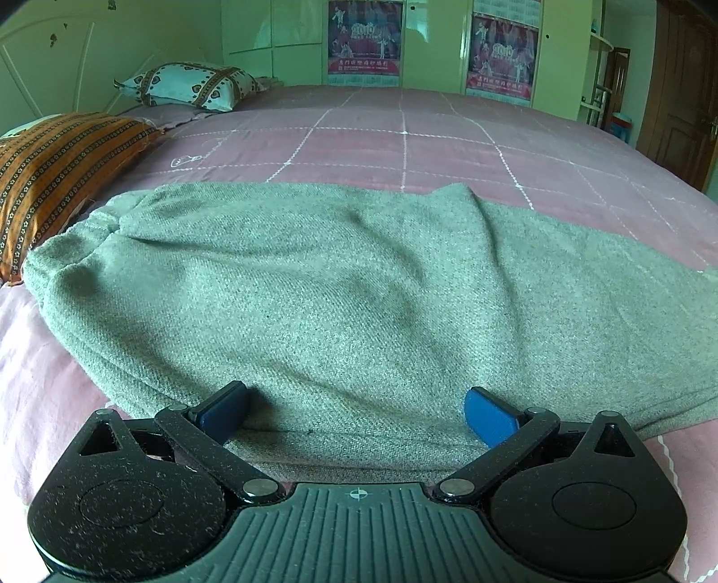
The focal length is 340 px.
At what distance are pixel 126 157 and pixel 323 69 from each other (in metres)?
1.49

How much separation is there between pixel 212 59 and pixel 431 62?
1146 mm

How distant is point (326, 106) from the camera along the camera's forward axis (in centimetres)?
68.1

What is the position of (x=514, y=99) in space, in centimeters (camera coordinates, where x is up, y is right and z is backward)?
(118.6, 86.8, -146.3)

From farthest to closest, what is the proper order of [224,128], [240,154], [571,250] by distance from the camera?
[224,128] → [240,154] → [571,250]

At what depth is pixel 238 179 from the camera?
371mm

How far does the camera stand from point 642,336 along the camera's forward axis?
0.17 metres

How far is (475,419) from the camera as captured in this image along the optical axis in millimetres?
125

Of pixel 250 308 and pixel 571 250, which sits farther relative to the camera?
pixel 571 250

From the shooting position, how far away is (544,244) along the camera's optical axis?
24.9cm

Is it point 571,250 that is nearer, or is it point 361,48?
point 571,250

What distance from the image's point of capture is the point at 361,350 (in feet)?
0.55

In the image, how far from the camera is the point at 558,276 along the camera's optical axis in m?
0.22

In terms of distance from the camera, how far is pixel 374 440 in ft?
0.43

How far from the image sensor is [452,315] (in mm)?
188

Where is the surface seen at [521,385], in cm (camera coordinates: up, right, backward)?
(-3.6, 8.0, -15.0)

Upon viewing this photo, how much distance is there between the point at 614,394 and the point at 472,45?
6.248 ft

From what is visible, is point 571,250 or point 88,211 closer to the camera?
point 571,250

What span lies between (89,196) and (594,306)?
564 millimetres

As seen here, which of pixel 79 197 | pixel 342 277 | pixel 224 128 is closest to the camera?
pixel 342 277

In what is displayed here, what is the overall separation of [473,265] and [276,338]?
14.0 cm

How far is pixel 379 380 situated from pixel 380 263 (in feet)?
0.31

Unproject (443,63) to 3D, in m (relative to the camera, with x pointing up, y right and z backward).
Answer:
(1.312, 0.444, -1.381)
